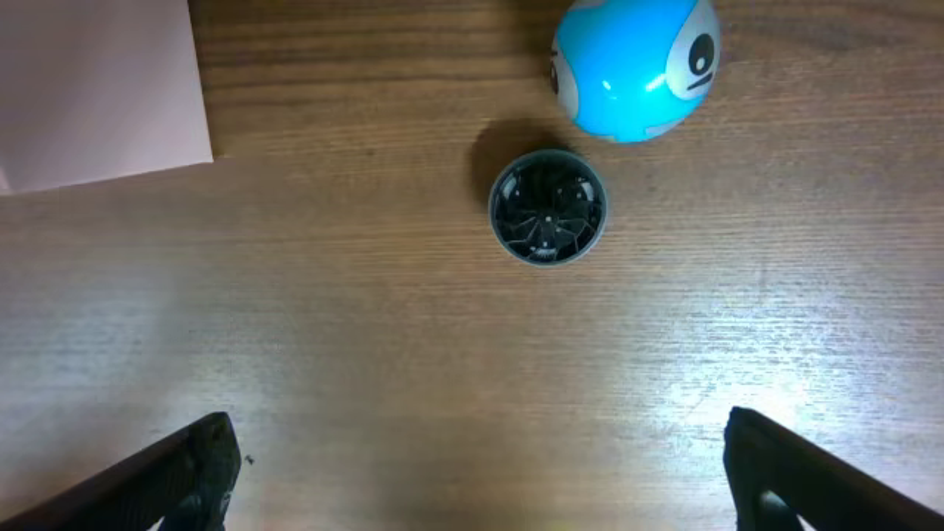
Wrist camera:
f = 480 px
What lateral offset separates the blue ball from the gripper's fingertips?

5.6cm right, roughly.

In the eye-in-hand camera, how far vertically is the blue ball from the gripper's approach line?

It's 7.1cm up.

